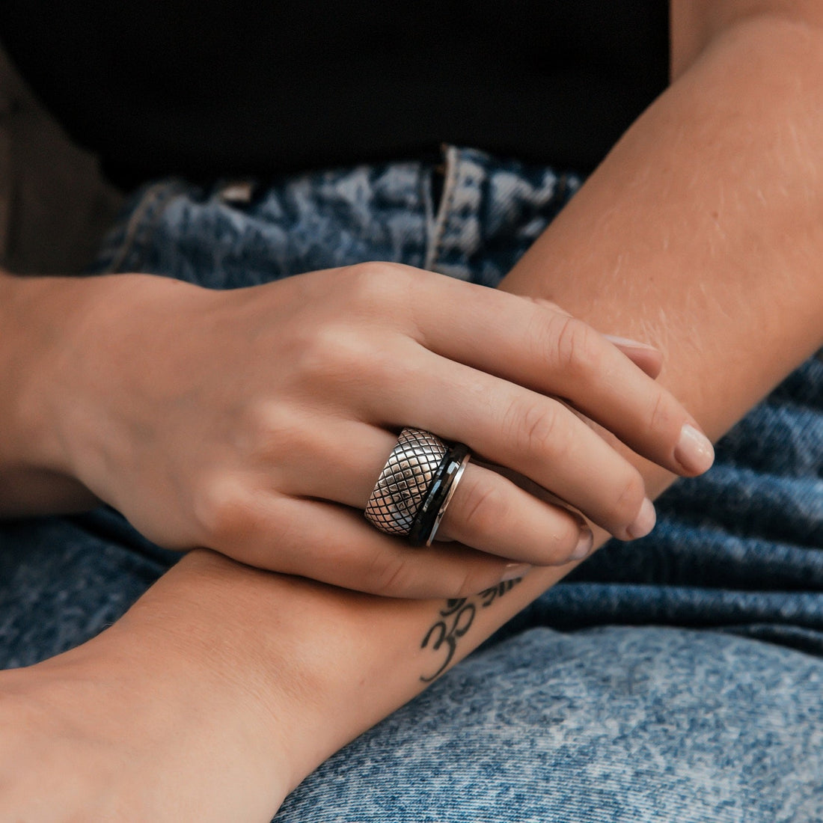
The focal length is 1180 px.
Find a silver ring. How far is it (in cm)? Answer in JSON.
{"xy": [405, 480], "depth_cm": 22.3}
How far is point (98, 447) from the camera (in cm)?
27.4
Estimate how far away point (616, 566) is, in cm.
31.2
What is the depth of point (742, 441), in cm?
30.8
